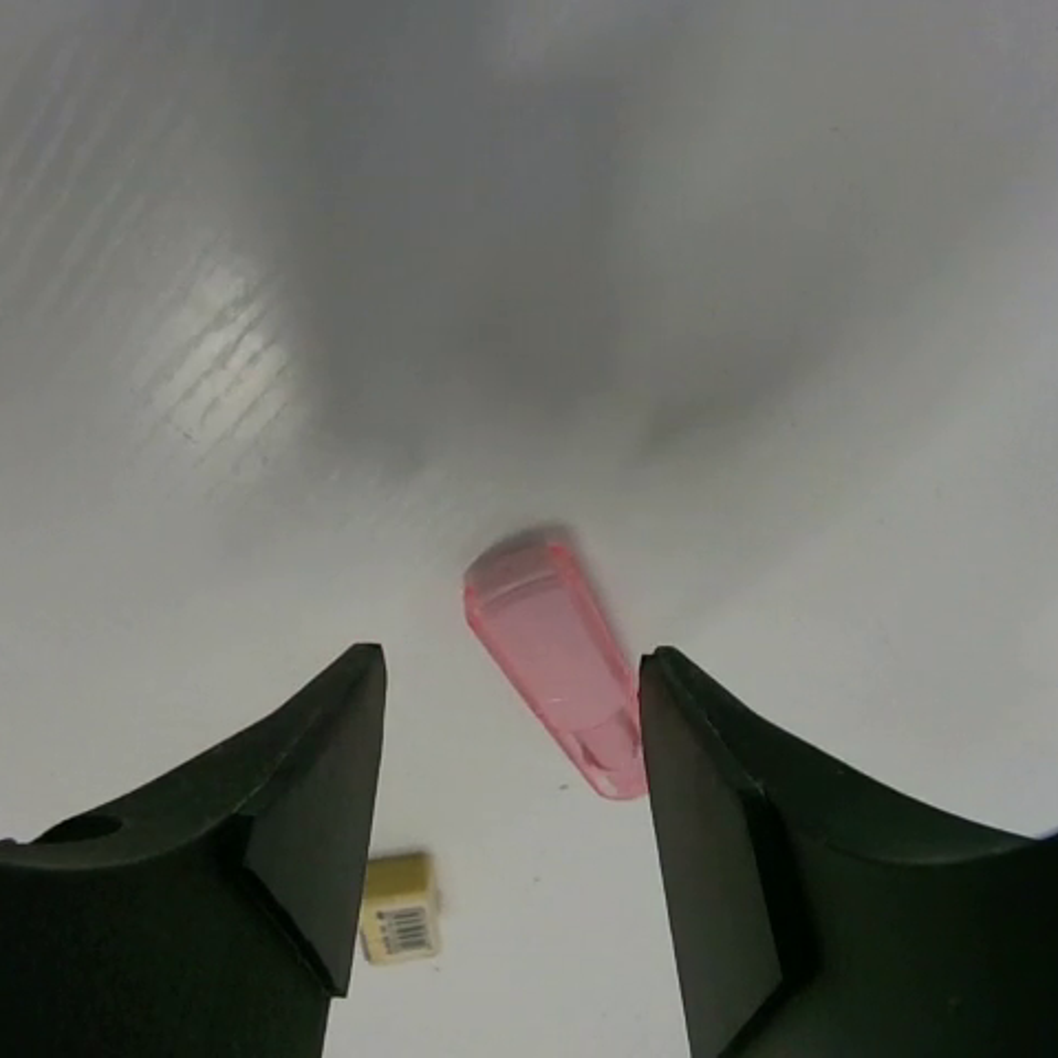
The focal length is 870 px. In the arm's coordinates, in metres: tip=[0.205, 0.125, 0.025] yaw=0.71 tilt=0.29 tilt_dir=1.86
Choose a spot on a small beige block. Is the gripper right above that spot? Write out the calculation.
Small beige block: pixel (397, 907)
Spot straight below the gripper: (482, 517)
Gap right in the image ≈ -0.028 m
Gap up in the image ≈ -0.121 m
Image right, in the arm's axes = (cos(yaw), sin(yaw)) = (cos(0.71), sin(0.71)) = (0.758, 0.652)
Image up, in the arm's axes = (-sin(yaw), cos(yaw)) = (-0.652, 0.758)
Move = gap right × image right + gap up × image up = -0.028 × (0.758, 0.652) + (-0.121) × (-0.652, 0.758) = (0.058, -0.110) m
Target = tip + move = (0.205, 0.125) + (0.058, -0.110) = (0.263, 0.015) m
Length of the move = √(0.058² + (-0.110)²) = 0.124 m
Lined up (within 0.02 m)? 0.124 ≥ 0.02, so no
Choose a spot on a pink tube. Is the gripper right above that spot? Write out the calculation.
Pink tube: pixel (565, 673)
Spot straight below the gripper: (482, 517)
Gap right in the image ≈ 0.018 m
Gap up in the image ≈ -0.040 m
Image right, in the arm's axes = (cos(yaw), sin(yaw)) = (cos(0.71), sin(0.71)) = (0.758, 0.652)
Image up, in the arm's axes = (-sin(yaw), cos(yaw)) = (-0.652, 0.758)
Move = gap right × image right + gap up × image up = 0.018 × (0.758, 0.652) + (-0.040) × (-0.652, 0.758) = (0.040, -0.019) m
Target = tip + move = (0.205, 0.125) + (0.040, -0.019) = (0.245, 0.106) m
Length of the move = √(0.040² + (-0.019)²) = 0.044 m
Lined up (within 0.02 m)? 0.044 ≥ 0.02, so no
